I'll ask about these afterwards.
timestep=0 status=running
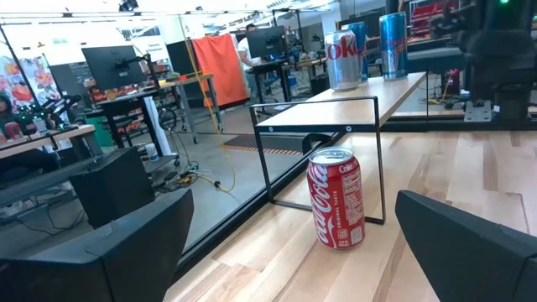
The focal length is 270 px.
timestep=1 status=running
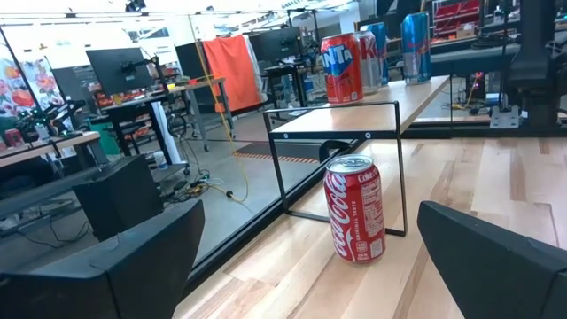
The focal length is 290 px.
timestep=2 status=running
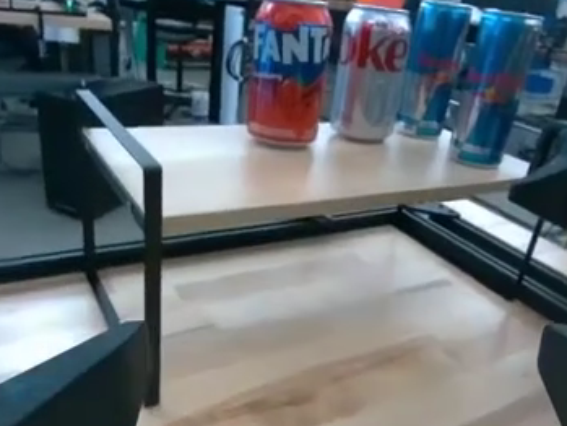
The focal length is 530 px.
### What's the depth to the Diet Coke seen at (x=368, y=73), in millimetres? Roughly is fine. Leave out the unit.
500

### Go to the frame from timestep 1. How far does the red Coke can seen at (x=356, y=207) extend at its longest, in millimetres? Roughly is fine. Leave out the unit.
130

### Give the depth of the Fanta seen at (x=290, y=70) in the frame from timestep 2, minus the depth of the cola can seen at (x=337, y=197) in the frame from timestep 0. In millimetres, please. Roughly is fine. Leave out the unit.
130

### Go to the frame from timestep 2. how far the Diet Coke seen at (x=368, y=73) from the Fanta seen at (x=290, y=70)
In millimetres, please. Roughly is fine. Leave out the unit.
92

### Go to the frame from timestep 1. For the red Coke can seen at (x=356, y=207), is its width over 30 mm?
yes

